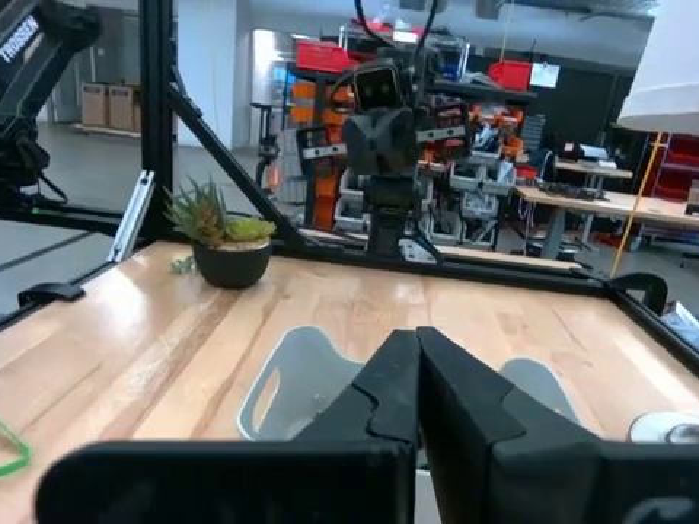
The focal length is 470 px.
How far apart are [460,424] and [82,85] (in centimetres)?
560.7

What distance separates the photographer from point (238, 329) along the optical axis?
1.639ft

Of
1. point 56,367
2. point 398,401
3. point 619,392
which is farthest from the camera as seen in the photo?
point 619,392

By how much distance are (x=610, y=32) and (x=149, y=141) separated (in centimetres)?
480.6

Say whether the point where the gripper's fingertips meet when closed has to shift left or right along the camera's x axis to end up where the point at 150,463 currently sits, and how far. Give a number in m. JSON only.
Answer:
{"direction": "left", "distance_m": 0.029}

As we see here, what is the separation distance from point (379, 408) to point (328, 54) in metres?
2.70

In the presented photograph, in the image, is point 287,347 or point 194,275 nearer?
point 287,347

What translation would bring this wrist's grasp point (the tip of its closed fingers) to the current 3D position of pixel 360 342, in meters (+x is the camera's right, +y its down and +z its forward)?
(-0.003, 0.068, 0.396)

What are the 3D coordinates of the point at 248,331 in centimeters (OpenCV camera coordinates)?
(-10.6, 7.3, 49.9)

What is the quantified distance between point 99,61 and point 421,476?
545.2 cm

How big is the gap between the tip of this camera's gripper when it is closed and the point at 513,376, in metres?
0.26

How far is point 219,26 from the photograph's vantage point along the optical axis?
4588mm

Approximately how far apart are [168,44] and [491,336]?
23.07 inches

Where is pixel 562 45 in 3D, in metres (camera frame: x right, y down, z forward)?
(1.972, -1.998, 4.254)

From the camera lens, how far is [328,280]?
0.66m

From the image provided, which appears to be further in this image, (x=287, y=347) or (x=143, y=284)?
(x=143, y=284)

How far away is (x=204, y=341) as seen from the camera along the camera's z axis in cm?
47.0

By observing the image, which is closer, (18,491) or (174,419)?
(18,491)

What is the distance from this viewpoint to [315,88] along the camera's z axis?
8.339 feet

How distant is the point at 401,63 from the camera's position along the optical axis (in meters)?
0.50

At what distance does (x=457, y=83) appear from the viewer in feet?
6.96

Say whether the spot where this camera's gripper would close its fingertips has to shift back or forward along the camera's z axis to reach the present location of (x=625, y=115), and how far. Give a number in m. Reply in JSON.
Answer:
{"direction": "forward", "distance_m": 0.174}

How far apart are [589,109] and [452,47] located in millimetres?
1232

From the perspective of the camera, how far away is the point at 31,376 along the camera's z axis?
0.39 meters

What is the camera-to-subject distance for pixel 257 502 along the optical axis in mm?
35

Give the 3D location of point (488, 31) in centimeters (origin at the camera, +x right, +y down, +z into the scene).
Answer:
(129.5, -214.6, 431.6)

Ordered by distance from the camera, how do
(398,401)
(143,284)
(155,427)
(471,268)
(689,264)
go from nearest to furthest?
(398,401)
(155,427)
(143,284)
(471,268)
(689,264)
